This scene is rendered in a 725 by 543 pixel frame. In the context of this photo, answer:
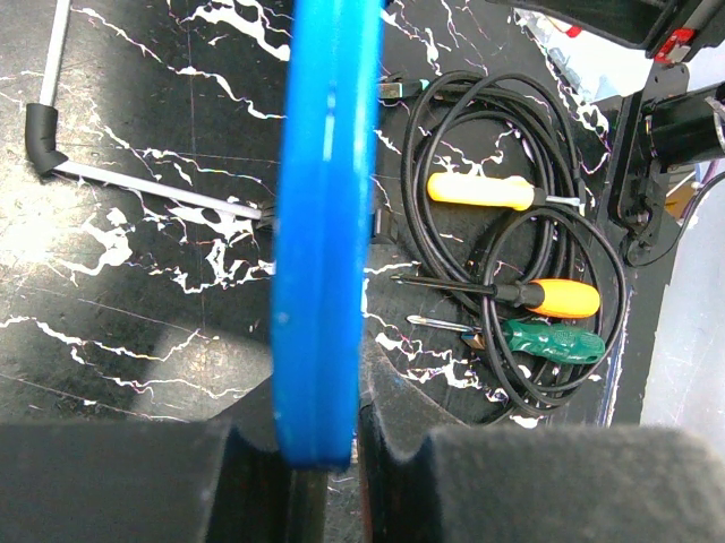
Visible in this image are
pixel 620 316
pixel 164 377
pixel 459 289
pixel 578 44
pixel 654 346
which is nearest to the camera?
pixel 164 377

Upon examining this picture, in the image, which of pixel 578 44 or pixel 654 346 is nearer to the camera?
pixel 578 44

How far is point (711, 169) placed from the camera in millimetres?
520

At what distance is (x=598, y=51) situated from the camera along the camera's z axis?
1.211 feet

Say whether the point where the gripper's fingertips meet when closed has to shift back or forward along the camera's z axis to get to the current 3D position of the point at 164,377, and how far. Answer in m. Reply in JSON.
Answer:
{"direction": "forward", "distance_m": 0.067}

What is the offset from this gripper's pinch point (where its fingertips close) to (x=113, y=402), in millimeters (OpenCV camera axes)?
(-100, 37, 56)

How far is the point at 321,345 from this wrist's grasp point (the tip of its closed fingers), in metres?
0.103

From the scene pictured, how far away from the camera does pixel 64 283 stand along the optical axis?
196mm

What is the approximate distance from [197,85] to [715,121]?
39.4 centimetres

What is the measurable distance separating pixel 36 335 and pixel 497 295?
24.0 cm

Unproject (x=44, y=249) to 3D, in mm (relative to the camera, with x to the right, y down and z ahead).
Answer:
(-128, -9, 193)

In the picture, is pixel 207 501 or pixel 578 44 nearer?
pixel 207 501

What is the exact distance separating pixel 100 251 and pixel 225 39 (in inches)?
4.71

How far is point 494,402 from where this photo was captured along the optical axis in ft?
1.095

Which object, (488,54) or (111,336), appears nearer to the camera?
(111,336)

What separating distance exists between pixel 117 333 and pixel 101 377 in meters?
0.019

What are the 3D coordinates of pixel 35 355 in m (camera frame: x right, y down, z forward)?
(-0.130, 0.034, 0.189)

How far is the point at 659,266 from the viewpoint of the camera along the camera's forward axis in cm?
46.4

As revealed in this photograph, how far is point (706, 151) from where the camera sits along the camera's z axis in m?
0.416

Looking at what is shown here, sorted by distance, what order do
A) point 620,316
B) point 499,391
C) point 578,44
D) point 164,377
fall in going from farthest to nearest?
point 620,316, point 578,44, point 499,391, point 164,377

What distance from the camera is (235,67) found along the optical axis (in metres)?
0.240

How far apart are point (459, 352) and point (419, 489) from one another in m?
0.291

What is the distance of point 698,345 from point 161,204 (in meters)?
0.532

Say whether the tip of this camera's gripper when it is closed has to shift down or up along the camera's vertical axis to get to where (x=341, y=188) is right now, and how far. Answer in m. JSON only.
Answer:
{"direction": "up", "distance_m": 0.027}

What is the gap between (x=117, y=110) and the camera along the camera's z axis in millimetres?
210

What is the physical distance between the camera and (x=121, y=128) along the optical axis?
21.0 cm

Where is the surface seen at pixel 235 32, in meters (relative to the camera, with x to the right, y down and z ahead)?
(-0.063, -0.119, 0.241)
